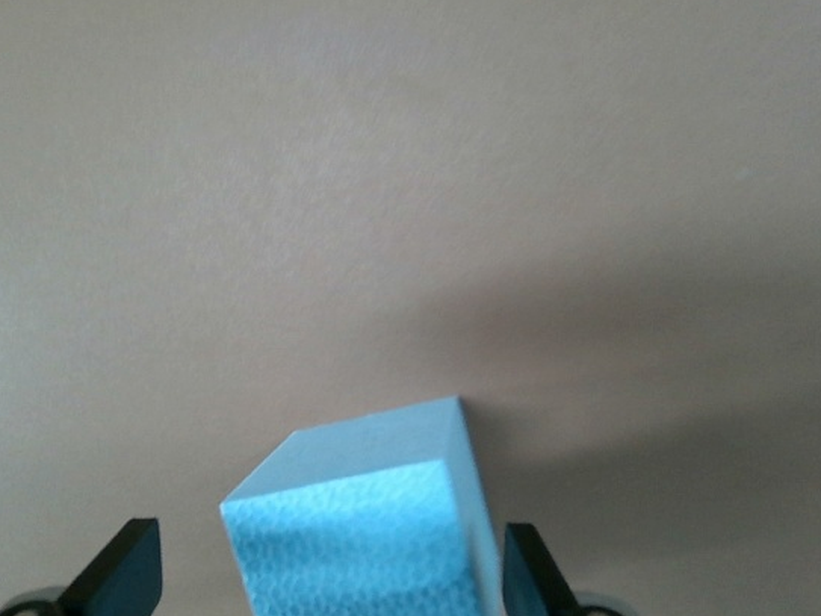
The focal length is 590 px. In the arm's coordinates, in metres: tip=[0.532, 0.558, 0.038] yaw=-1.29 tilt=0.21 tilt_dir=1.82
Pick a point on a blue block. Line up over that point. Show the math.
Blue block: pixel (365, 554)
Going straight down, the gripper lands at: (337, 534)
Gap right in the image ≈ 0.014 m
Gap up in the image ≈ 0.008 m, ignoring height (the point only appears below the landing spot because of the viewpoint)
Image right, in the arm's axes = (cos(yaw), sin(yaw)) = (cos(-1.29), sin(-1.29)) = (0.277, -0.961)
Image up, in the arm's axes = (-sin(yaw), cos(yaw)) = (0.961, 0.277)
Move = gap right × image right + gap up × image up = 0.014 × (0.277, -0.961) + 0.008 × (0.961, 0.277) = (0.012, -0.011) m
Target = tip + move = (0.532, 0.558) + (0.012, -0.011) = (0.544, 0.547) m
Distance to move = √(0.012² + (-0.011)²) = 0.016 m
Lined up before moving (within 0.02 m)? 0.016 < 0.02, so yes
